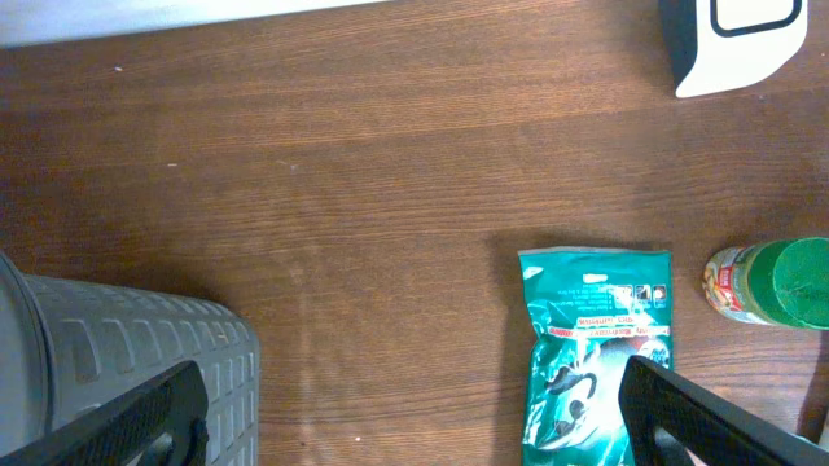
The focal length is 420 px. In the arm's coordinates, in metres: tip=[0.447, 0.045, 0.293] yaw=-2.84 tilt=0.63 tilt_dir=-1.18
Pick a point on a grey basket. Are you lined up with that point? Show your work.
Grey basket: pixel (130, 369)
Going straight down, the gripper lands at: (435, 323)
Gap right in the image ≈ -0.140 m
Gap up in the image ≈ -0.014 m
Image right, in the arm's axes = (cos(yaw), sin(yaw)) = (cos(-2.84), sin(-2.84)) = (-0.955, -0.297)
Image up, in the arm's axes = (-sin(yaw), cos(yaw)) = (0.297, -0.955)
Move = gap right × image right + gap up × image up = -0.140 × (-0.955, -0.297) + (-0.014) × (0.297, -0.955) = (0.130, 0.055) m
Target = tip + move = (0.447, 0.045) + (0.130, 0.055) = (0.577, 0.100) m
Length of the move = √(0.130² + 0.055²) = 0.141 m
Lined up (within 0.02 m)? 0.141 ≥ 0.02, so no
